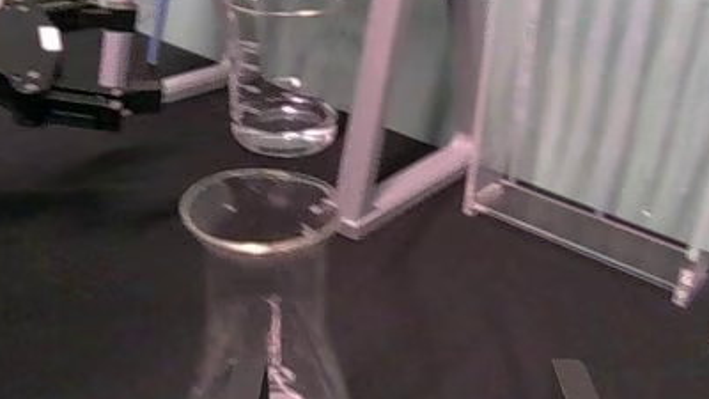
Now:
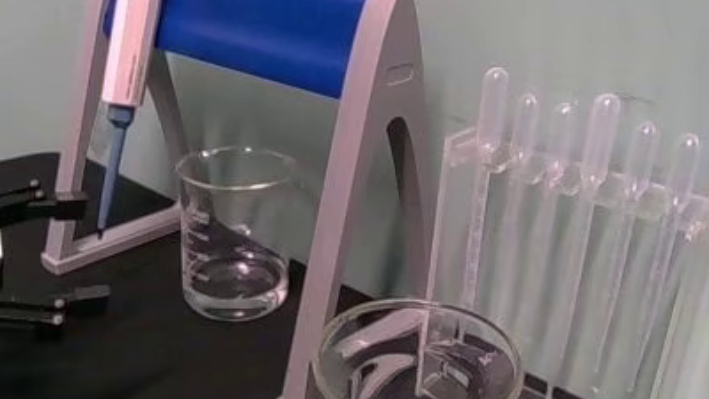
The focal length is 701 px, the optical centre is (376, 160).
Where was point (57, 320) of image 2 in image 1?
[115, 105]
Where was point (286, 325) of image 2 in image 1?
[334, 158]
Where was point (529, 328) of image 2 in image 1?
[580, 153]
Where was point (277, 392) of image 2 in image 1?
hidden
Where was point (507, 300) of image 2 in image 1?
[558, 126]
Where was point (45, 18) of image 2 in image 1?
out of view
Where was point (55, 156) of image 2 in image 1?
hidden
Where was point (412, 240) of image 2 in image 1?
[461, 67]
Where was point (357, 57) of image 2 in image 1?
out of view
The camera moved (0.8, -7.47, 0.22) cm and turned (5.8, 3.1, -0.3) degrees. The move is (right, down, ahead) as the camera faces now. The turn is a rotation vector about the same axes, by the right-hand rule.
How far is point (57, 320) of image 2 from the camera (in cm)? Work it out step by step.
Same point in image 1: (115, 105)
Lens distortion: small
Corrected for the turn = (115, 105) rotated by (-5.8, -3.1, 0.3) degrees = (72, 174)
Parallax in y = 174 − 320 = -146 px
Pixels from centre = 174 − 160 = 14 px
Depth = (focal length × move down − pixels from centre × move ahead) ÷ parallax = (701 × (-7.47) − 14 × 0.22) ÷ (-146) = (-5236.47 − 3.08) ÷ (-146) = -5239.55 ÷ (-146) = 35.9 cm
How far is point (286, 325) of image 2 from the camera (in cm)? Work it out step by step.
Same point in image 1: (334, 158)
Lens distortion: small
Corrected for the turn = (334, 158) rotated by (-5.8, -3.1, 0.3) degrees = (295, 229)
Parallax in y = 229 − 325 = -96 px
Pixels from centre = 229 − 160 = 69 px
Depth = (focal length × move down − pixels from centre × move ahead) ÷ parallax = (701 × (-7.47) − 69 × 0.22) ÷ (-96) = (-5236.47 − 15.18) ÷ (-96) = -5251.65 ÷ (-96) = 54.7 cm
